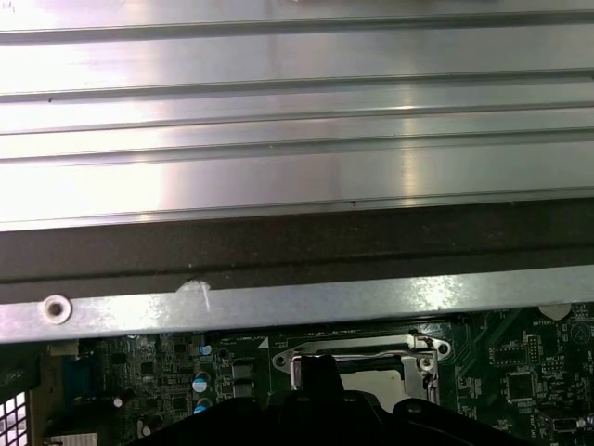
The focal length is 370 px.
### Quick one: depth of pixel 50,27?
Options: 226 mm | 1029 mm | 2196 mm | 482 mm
226 mm

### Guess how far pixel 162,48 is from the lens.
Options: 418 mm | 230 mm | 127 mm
230 mm

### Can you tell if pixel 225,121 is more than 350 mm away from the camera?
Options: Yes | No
No

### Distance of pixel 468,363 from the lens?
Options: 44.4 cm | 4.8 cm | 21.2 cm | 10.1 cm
21.2 cm

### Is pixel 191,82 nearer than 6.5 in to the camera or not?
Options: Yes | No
No

